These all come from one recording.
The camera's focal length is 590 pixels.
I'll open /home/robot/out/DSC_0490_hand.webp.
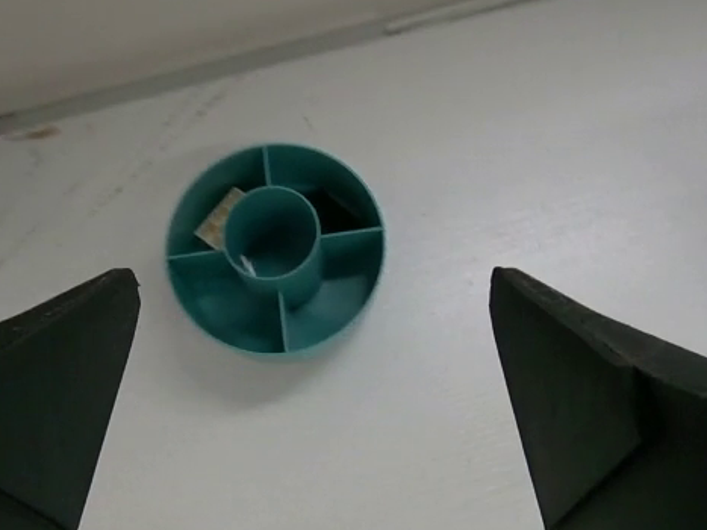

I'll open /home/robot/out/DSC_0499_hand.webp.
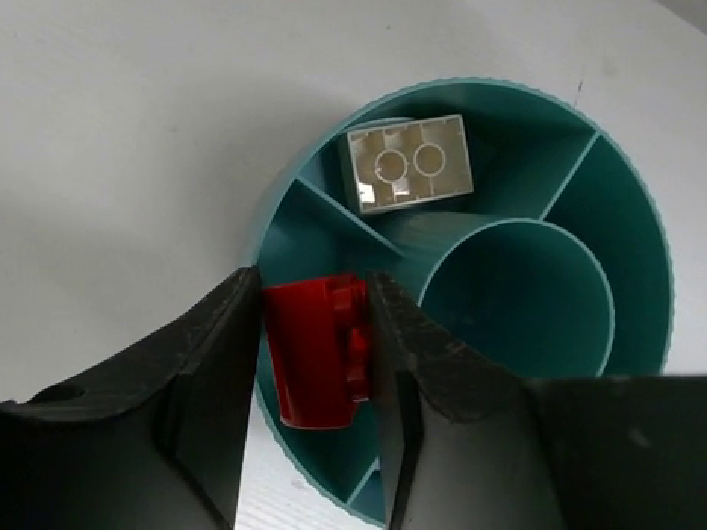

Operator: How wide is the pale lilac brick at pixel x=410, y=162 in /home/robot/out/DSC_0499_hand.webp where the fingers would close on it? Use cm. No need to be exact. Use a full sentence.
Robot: The breadth of the pale lilac brick at pixel x=410, y=162 in /home/robot/out/DSC_0499_hand.webp is about 3cm.
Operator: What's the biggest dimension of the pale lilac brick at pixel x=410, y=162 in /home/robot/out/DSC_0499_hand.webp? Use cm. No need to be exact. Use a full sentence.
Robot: The length of the pale lilac brick at pixel x=410, y=162 in /home/robot/out/DSC_0499_hand.webp is about 5cm.
